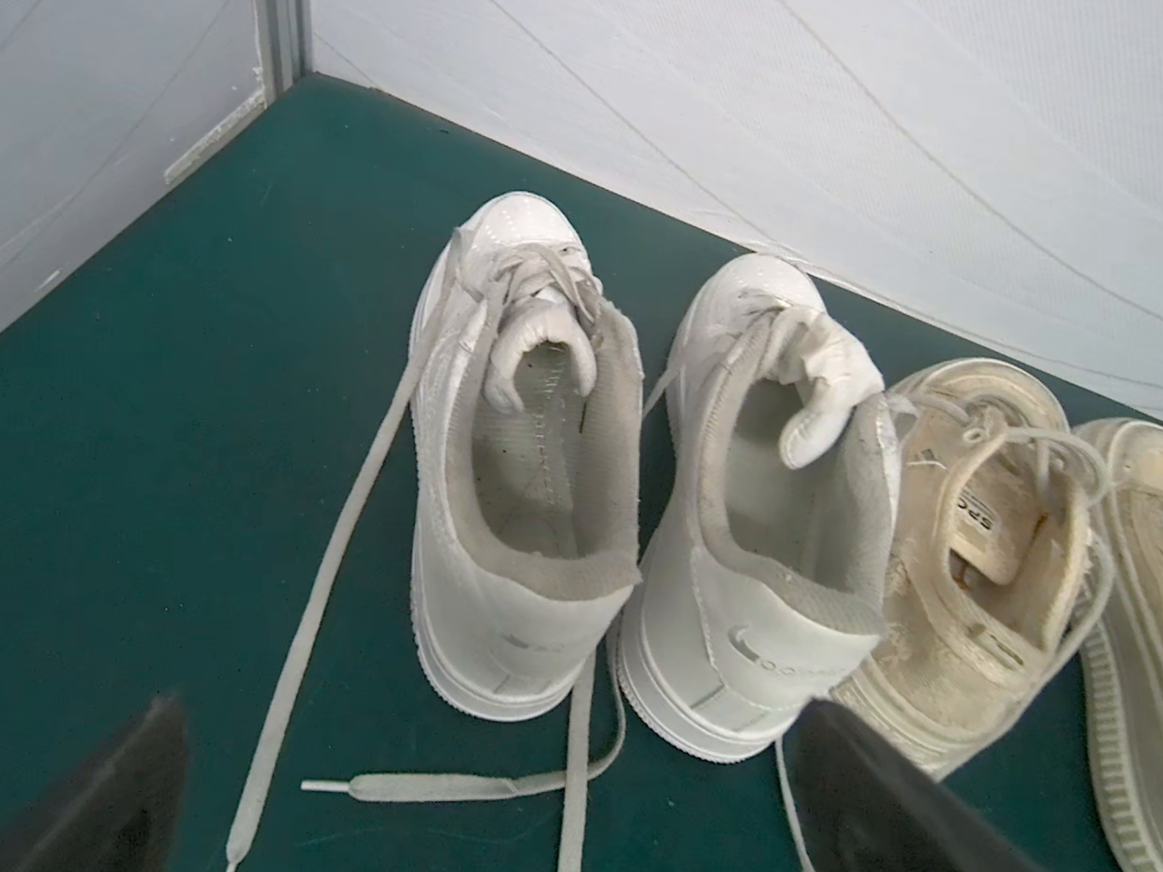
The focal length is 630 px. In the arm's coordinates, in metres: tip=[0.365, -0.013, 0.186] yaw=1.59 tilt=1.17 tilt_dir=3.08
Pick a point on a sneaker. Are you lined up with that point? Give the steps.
Sneaker: at (753, 616)
Spot straight below the gripper: (408, 863)
Offset right in the image ≈ 0.094 m
Offset up in the image ≈ 0.051 m
Image right, in the arm's axes = (cos(yaw), sin(yaw)) = (cos(1.59), sin(1.59)) = (-0.019, 1.000)
Image up, in the arm's axes = (-sin(yaw), cos(yaw)) = (-1.000, -0.019)
Move = offset right × image right + offset up × image up = 0.094 × (-0.019, 1.000) + 0.051 × (-1.000, -0.019) = (-0.053, 0.093) m
Target = tip + move = (0.365, -0.013) + (-0.053, 0.093) = (0.312, 0.080) m
Length of the move = √((-0.053)² + 0.093²) = 0.107 m
Lined up (within 0.02 m)? 0.107 ≥ 0.02, so no
